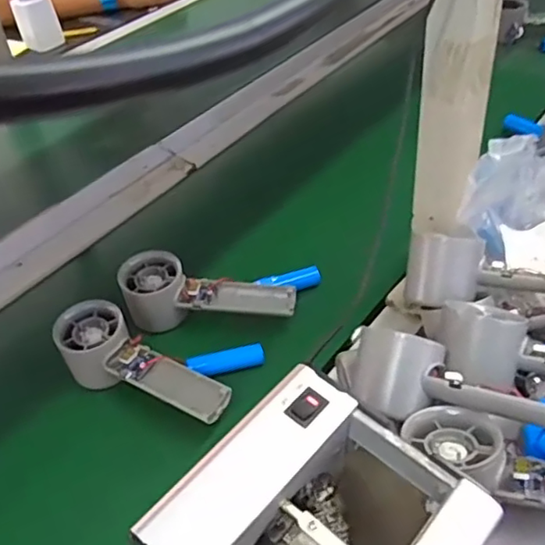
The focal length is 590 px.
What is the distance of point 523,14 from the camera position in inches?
34.92

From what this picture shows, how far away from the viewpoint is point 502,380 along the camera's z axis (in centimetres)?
39.6

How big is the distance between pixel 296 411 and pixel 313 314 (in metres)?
0.26

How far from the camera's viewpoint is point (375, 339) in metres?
0.40

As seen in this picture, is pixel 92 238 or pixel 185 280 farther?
pixel 92 238

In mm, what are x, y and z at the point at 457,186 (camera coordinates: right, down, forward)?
(150, -70, 475)

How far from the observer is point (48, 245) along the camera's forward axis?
2.100 feet

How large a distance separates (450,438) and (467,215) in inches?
7.83

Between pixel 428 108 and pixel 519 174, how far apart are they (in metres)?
0.11

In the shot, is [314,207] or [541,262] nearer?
[541,262]

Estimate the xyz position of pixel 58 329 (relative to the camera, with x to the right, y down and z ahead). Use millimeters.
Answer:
(-177, 48, 488)

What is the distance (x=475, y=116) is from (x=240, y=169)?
314 millimetres

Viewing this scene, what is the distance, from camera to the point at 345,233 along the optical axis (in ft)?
2.02

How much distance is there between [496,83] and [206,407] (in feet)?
2.41

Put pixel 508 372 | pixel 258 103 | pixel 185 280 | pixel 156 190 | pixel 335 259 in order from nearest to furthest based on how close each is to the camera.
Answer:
pixel 508 372 → pixel 185 280 → pixel 335 259 → pixel 156 190 → pixel 258 103

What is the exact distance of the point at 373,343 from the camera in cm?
40.5

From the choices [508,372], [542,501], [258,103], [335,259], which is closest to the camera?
[542,501]

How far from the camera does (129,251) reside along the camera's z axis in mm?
642

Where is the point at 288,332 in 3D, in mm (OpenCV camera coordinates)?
(15, 55, 546)

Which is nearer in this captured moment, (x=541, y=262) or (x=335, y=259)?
(x=541, y=262)

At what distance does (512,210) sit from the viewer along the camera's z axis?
519 mm

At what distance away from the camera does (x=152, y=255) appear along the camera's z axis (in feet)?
1.77

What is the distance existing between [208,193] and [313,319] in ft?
0.71
